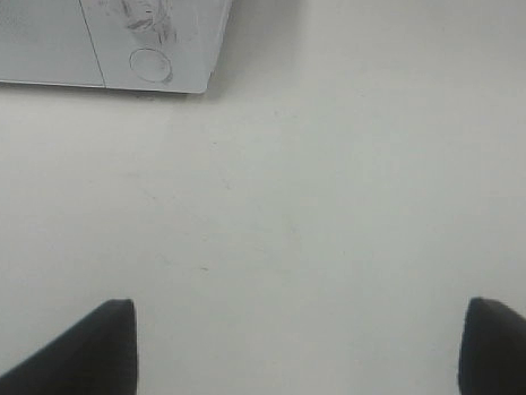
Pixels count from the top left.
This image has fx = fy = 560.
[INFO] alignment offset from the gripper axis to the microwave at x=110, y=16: 14.6 cm to the left and 4.2 cm up
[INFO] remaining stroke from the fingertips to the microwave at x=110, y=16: 38.5 cm
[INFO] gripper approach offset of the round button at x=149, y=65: 40.6 cm
